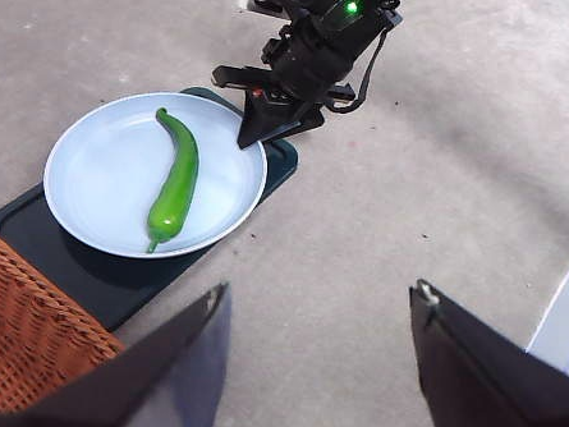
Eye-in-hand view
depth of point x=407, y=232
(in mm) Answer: about 561 mm
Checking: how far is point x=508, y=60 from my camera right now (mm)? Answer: about 722 mm
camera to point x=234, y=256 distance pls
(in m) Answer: about 0.537 m
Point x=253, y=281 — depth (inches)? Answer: about 20.5 in
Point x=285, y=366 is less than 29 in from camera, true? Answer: yes
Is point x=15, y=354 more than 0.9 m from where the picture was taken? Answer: no
